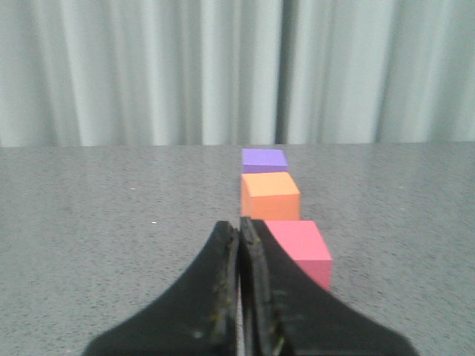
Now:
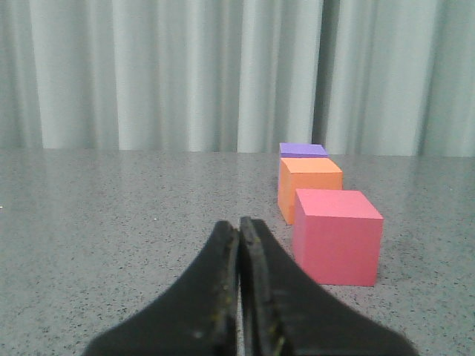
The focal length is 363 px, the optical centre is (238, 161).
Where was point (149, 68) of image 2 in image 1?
[107, 62]
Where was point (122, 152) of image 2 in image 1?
[86, 148]
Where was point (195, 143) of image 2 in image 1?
[160, 137]
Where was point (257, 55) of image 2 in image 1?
[220, 48]
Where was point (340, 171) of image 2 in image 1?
[297, 192]
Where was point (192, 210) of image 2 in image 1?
[159, 228]
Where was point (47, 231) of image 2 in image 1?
[15, 265]
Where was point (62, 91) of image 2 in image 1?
[15, 88]
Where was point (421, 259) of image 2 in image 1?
[368, 278]
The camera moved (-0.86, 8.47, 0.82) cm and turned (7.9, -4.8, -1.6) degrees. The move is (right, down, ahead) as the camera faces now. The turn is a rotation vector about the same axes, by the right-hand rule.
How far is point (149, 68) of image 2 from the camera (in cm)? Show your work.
Same point in image 1: (107, 62)
Lens distortion: small
With the camera's turn undone = (107, 62) rotated by (-7.9, 4.8, 1.6) degrees = (145, 113)
Parallax in y = 113 − 68 = 45 px
Pixels from centre = 113 − 161 = -48 px
Depth = (focal length × move down − pixels from centre × move ahead) ÷ parallax = (363 × 8.47 − (-48) × 0.82) ÷ 45 = (3074.61 − (-39.36)) ÷ 45 = 3113.97 ÷ 45 = 69.2 cm
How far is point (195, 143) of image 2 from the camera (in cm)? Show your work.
Same point in image 1: (160, 137)
Lens distortion: small
With the camera's turn undone = (160, 137) rotated by (-7.9, 4.8, 1.6) degrees = (191, 185)
Parallax in y = 185 − 143 = 42 px
Pixels from centre = 185 − 161 = 24 px
Depth = (focal length × move down − pixels from centre × move ahead) ÷ parallax = (363 × 8.47 − 24 × 0.82) ÷ 42 = (3074.61 − 19.68) ÷ 42 = 3054.93 ÷ 42 = 72.7 cm
